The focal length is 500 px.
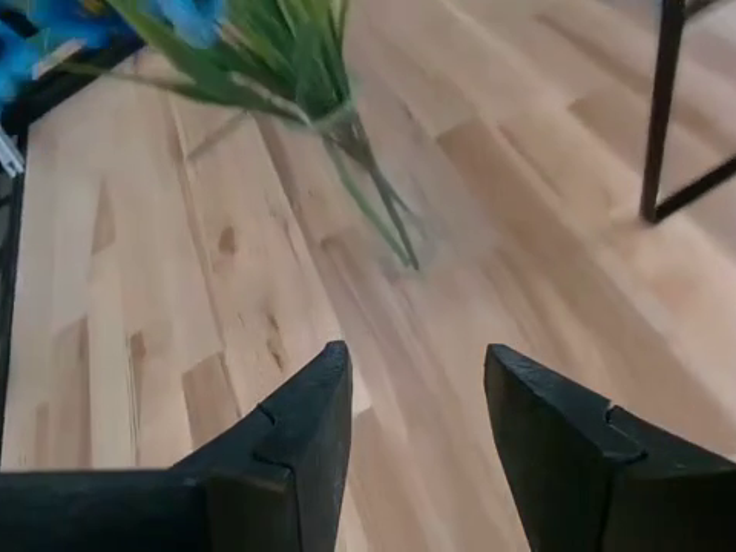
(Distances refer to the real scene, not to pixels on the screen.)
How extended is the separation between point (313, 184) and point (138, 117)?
1.030 ft

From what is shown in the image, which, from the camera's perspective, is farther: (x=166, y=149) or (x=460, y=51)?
(x=166, y=149)

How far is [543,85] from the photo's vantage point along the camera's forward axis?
1.270ft

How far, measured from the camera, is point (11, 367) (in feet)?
1.565

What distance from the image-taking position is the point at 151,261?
18.53 inches

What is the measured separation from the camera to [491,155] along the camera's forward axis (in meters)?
0.375

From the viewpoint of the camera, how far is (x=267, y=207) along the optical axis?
445 mm

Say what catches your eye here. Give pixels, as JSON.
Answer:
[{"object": "green stems", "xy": [338, 138]}]

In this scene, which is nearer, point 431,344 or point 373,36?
point 431,344

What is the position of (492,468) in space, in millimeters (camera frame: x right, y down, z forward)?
(69, 106, 272)

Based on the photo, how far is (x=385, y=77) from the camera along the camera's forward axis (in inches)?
18.38

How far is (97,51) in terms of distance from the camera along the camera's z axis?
71.8 cm

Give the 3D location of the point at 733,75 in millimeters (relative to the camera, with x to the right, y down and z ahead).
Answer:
(247, -135, 326)

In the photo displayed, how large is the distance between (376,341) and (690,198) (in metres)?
0.217

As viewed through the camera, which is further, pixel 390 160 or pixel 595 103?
pixel 390 160

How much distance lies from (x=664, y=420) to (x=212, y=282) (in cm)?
34.1

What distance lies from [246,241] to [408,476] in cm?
24.4

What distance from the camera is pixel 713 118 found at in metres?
0.318
